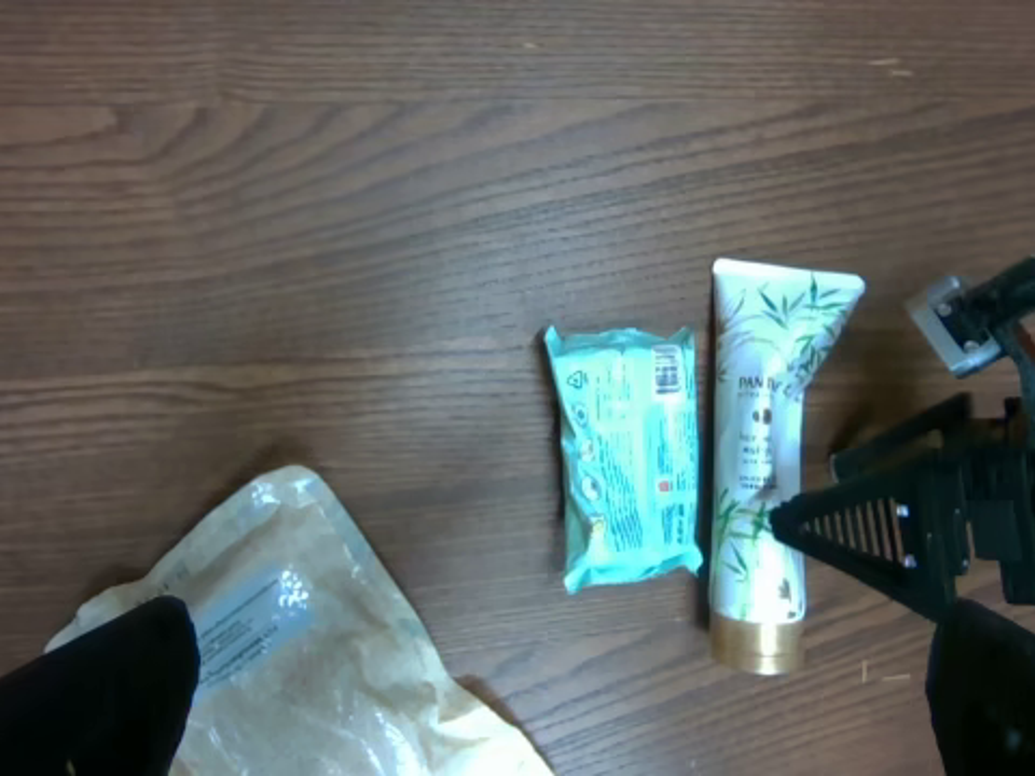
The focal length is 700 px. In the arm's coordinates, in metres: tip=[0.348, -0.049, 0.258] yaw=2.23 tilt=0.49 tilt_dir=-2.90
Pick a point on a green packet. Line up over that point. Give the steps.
Green packet: at (622, 369)
Going straight down, the gripper lands at: (438, 449)
Offset right in the image ≈ 0.088 m
Offset up in the image ≈ 0.042 m
Image right, in the arm's axes = (cos(yaw), sin(yaw)) = (cos(2.23), sin(2.23)) = (-0.612, 0.790)
Image up, in the arm's axes = (-sin(yaw), cos(yaw)) = (-0.790, -0.612)
Move = offset right × image right + offset up × image up = 0.088 × (-0.612, 0.790) + 0.042 × (-0.790, -0.612) = (-0.087, 0.044) m
New position = tip + move = (0.348, -0.049) + (-0.087, 0.044) = (0.261, -0.005) m
Distance to move = √((-0.087)² + 0.044²) = 0.097 m
Lined up before the move (within 0.02 m)? 0.097 ≥ 0.02, so no
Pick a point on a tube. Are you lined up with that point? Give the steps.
Tube: at (785, 305)
Going straight down, the gripper lands at: (438, 449)
Offset right in the image ≈ 0.174 m
Offset up in the image ≈ 0.076 m
Image right, in the arm's axes = (cos(yaw), sin(yaw)) = (cos(2.23), sin(2.23)) = (-0.612, 0.790)
Image up, in the arm's axes = (-sin(yaw), cos(yaw)) = (-0.790, -0.612)
Move = offset right × image right + offset up × image up = 0.174 × (-0.612, 0.790) + 0.076 × (-0.790, -0.612) = (-0.167, 0.091) m
New position = tip + move = (0.348, -0.049) + (-0.167, 0.091) = (0.181, 0.042) m
Distance to move = √((-0.167)² + 0.091²) = 0.190 m
Lined up (within 0.02 m)? 0.190 ≥ 0.02, so no
